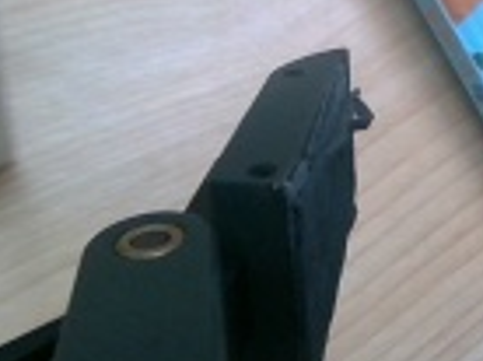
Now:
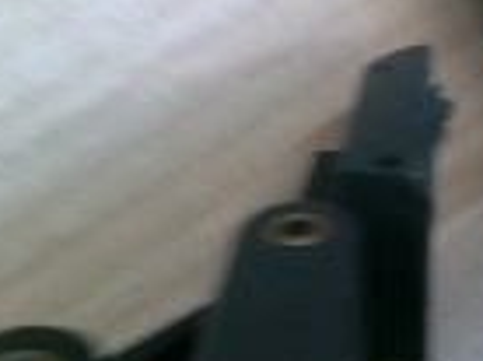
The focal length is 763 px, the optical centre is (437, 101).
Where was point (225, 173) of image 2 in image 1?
[383, 313]
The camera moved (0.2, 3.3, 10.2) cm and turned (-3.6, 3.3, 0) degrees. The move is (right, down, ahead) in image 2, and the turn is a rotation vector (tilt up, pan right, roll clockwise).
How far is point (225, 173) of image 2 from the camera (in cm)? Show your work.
Same point in image 1: (383, 313)
Lens distortion: small
Corrected for the turn = (383, 313) rotated by (3.6, -3.3, 0) degrees = (340, 263)
Shift in x = 340 - 225 = 115 px
Pixels from centre = 340 - 437 = -97 px
Depth = (focal length · move right - pixels from centre · move ahead) / shift = (763 · 0.2 - (-97) · 10.2) / 115 = (152.6 - (-989.4)) / 115 = 1142 / 115 = 9.9 cm
